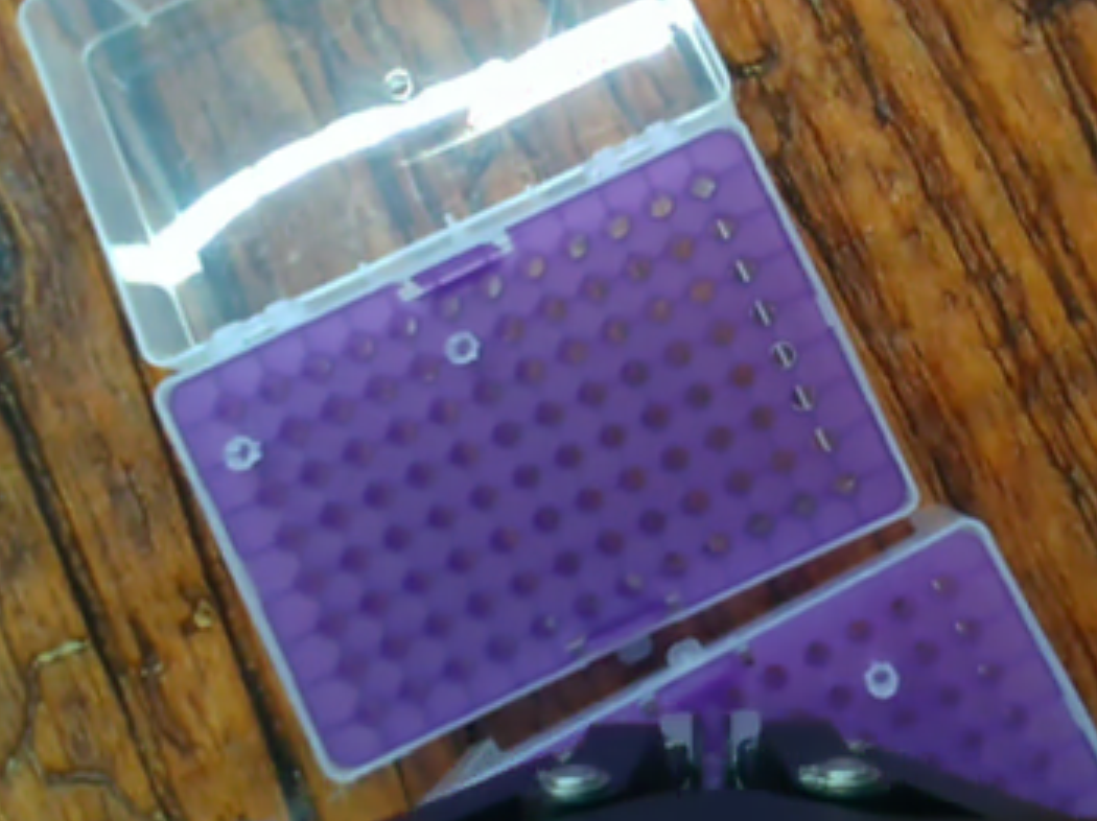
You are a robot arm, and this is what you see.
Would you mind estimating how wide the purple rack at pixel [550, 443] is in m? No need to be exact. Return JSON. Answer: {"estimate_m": 0.08}
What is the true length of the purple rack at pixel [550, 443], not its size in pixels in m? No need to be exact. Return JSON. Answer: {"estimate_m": 0.12}
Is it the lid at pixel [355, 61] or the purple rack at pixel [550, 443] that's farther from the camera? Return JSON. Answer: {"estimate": "lid"}
